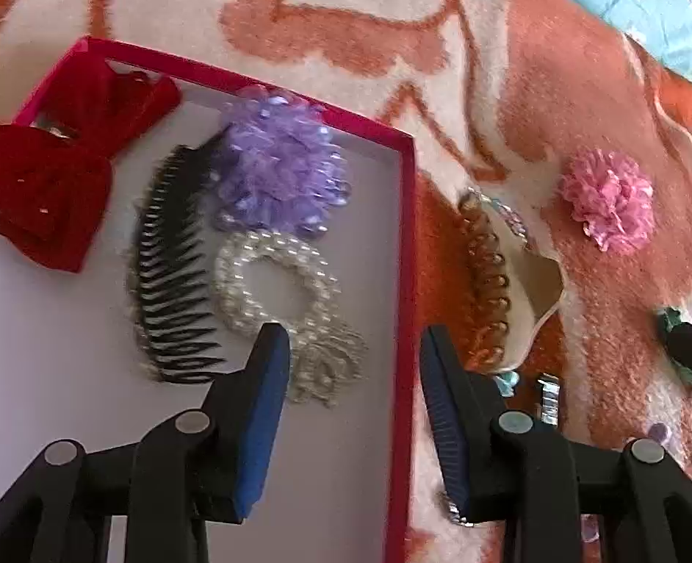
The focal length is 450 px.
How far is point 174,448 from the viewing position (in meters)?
0.07

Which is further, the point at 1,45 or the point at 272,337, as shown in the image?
the point at 1,45

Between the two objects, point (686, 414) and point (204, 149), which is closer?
point (204, 149)

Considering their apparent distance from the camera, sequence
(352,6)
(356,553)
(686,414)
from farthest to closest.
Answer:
(352,6), (686,414), (356,553)

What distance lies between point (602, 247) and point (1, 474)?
40.8cm

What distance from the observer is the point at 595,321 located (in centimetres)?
29.0

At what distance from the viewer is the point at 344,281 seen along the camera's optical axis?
9.07 inches

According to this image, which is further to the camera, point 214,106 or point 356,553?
point 214,106

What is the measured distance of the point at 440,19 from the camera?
354 millimetres

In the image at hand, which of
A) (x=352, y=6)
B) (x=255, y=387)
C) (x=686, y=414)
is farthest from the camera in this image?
(x=352, y=6)

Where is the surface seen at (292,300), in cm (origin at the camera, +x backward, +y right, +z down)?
(-20.9, -2.5, 0.9)

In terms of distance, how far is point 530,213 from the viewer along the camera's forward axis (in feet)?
1.09

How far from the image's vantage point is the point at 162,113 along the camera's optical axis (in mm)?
218

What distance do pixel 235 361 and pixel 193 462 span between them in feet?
0.39

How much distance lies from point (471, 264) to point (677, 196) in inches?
11.89

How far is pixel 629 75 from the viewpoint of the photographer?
0.44m

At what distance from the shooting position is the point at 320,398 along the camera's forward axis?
200mm

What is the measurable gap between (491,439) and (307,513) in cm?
12.7

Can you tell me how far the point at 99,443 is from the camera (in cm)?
15.6

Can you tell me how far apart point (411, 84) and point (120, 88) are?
0.698 feet

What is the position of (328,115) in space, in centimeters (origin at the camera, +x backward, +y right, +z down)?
(-24.9, -1.0, -9.5)

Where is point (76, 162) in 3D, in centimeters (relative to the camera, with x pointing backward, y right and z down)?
(-17.9, -12.6, -5.1)

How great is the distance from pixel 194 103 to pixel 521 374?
0.26 meters
